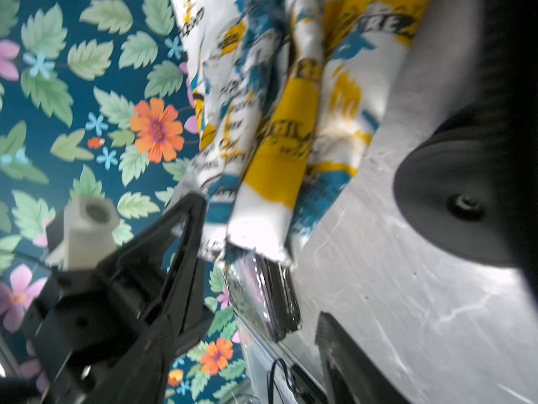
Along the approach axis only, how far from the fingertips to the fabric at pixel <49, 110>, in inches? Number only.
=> 11.7
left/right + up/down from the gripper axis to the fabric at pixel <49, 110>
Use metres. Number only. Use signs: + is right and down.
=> -0.285, -0.042
